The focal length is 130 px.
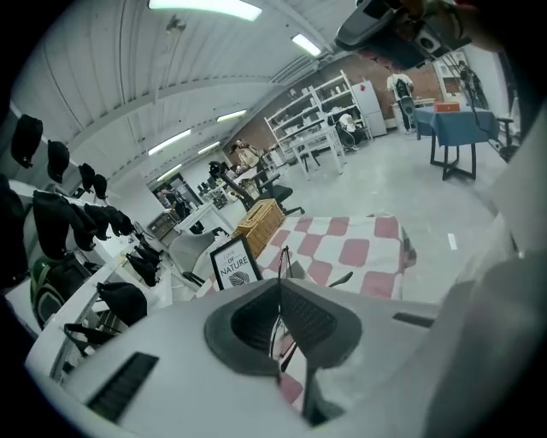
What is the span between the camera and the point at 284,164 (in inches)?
196.59

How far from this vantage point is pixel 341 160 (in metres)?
2.529

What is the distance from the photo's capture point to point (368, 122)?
2524mm

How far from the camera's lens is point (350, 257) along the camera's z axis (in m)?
0.290

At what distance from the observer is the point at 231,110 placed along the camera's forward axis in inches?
142.58

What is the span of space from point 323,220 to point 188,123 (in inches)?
173.48

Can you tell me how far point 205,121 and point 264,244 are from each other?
480.4 centimetres

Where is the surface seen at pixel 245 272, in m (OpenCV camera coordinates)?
(-0.090, 0.168, 0.370)

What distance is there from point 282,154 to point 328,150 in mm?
1884

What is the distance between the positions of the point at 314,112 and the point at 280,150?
1.946 meters

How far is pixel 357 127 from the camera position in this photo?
2720mm

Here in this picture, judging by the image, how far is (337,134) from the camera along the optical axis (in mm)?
2097

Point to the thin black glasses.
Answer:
(283, 257)

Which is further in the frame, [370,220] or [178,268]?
[178,268]

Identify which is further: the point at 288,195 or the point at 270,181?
the point at 288,195

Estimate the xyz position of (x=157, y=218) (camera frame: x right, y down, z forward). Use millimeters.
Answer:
(-3958, 45, 3464)

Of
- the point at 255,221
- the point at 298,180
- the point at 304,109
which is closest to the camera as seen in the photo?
the point at 255,221

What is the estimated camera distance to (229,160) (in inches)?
223.08
